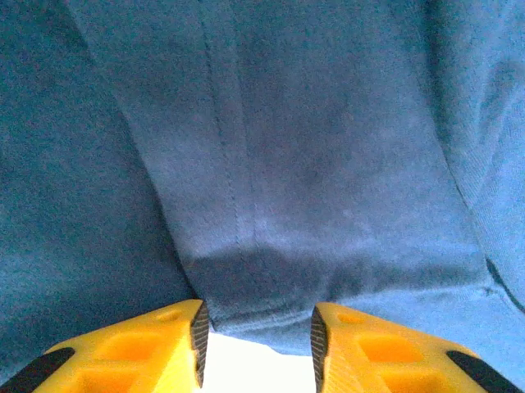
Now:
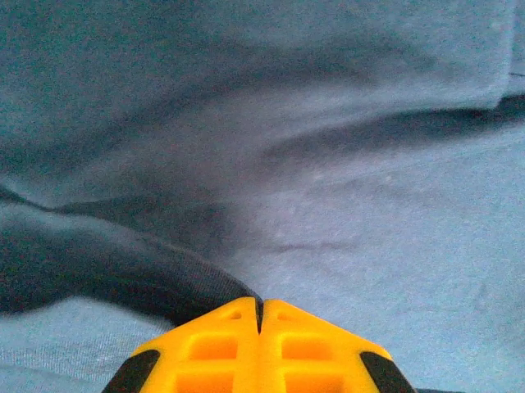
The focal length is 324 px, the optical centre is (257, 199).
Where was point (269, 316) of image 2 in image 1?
on the gripper
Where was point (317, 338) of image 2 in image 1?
on the gripper
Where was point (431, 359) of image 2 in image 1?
out of view
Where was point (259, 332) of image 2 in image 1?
on the gripper
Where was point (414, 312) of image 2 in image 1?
out of view
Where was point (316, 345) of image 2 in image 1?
on the gripper
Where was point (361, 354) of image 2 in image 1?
on the gripper
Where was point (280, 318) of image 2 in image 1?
on the gripper
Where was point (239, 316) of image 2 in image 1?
on the gripper
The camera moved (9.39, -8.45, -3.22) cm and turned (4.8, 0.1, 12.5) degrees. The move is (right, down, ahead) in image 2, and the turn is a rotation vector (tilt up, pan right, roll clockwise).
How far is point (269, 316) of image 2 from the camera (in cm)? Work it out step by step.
Same point in image 1: it moves with the camera, so can't triangulate
Depth by eye ≈ 8.0 cm
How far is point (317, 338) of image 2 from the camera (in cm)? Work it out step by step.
Same point in image 1: it moves with the camera, so can't triangulate
Depth by eye ≈ 7.1 cm
